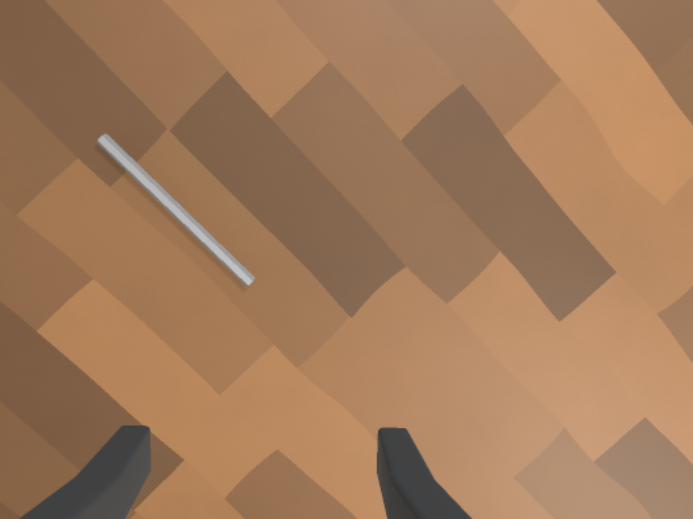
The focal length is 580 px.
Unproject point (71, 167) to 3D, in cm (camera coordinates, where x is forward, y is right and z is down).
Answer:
(22.6, -11.0, -3.6)

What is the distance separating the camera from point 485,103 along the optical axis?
0.799 ft

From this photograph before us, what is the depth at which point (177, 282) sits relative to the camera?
0.788ft

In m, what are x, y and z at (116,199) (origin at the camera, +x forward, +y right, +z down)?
(0.231, -0.093, -0.024)

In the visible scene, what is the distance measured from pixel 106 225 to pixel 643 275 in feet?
0.772

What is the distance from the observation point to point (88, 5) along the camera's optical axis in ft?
0.709

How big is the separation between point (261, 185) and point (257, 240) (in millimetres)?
23

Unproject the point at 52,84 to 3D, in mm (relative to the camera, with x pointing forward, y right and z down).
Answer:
(220, -115, -68)

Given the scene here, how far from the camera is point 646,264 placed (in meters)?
0.267

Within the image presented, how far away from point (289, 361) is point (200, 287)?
0.164ft

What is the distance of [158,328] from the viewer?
24.3cm

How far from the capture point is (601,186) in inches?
10.12

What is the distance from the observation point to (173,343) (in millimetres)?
245

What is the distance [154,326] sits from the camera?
24.2 cm

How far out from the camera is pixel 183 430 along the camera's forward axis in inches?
9.93

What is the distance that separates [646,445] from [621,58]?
0.588 ft
